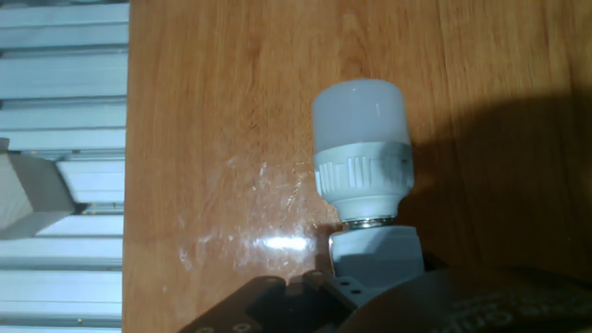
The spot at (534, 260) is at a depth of 12.2 inches.
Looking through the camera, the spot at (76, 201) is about 13.7 inches away.
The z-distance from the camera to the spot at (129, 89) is 13.8 inches.
